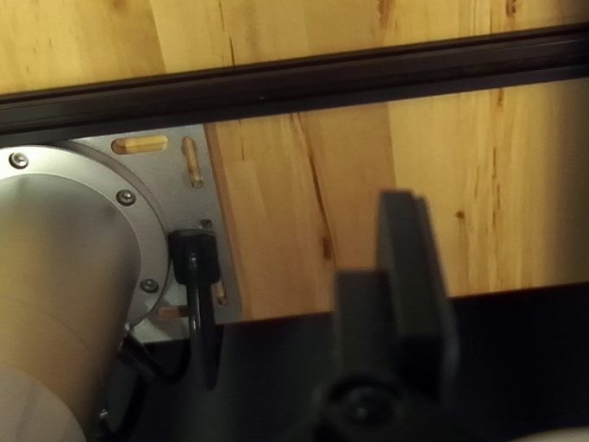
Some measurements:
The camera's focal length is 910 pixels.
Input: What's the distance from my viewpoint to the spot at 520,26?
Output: It's roughly 436 mm from the lens.
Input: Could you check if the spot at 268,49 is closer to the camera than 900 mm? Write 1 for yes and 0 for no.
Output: 1
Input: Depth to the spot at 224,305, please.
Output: Somewhere near 520 mm.
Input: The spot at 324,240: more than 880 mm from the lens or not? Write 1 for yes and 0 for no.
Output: 0
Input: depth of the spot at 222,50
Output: Approximately 445 mm.
